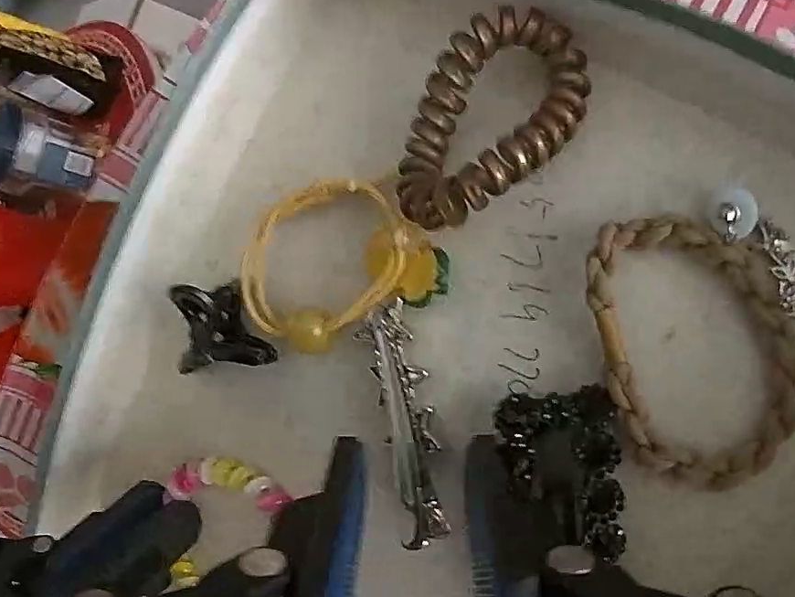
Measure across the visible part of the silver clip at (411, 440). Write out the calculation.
True span ≈ 6.0 cm
Edges: (381, 306), (433, 538)
Span in the image = √((433 − 381)² + (538 − 306)²) = 238 px
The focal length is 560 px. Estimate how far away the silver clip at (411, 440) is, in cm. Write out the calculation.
Distance from the camera = focal length × true span ÷ span in the image = 560 × 6.0 ÷ 238 = 14.1 cm
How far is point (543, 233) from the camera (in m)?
0.130
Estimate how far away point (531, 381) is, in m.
0.129
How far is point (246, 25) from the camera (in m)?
0.154
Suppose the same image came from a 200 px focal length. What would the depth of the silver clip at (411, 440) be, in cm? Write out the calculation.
Distance from the camera = focal length × true span ÷ span in the image = 200 × 6.0 ÷ 238 = 5.0 cm
